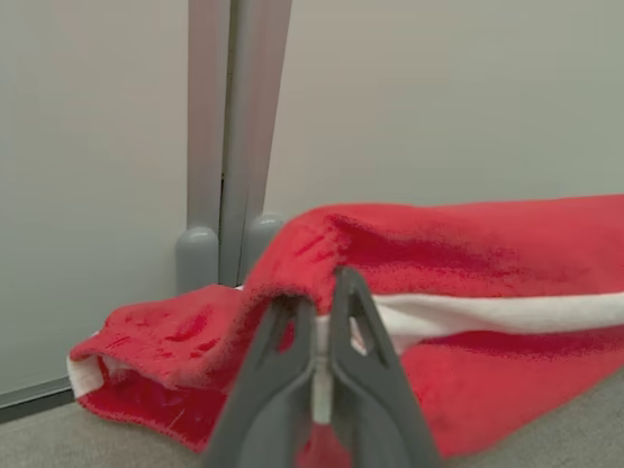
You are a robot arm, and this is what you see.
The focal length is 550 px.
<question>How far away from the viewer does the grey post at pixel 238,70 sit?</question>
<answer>Maybe 41.7 cm.</answer>
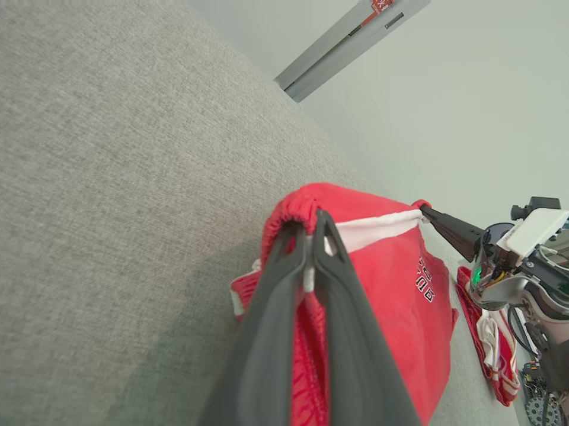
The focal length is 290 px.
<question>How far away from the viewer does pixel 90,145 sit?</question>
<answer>Maybe 12.2 cm.</answer>
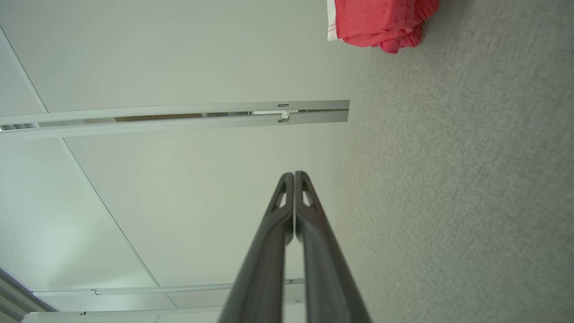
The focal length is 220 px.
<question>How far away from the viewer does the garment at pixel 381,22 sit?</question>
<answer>Maybe 14.8 cm.</answer>
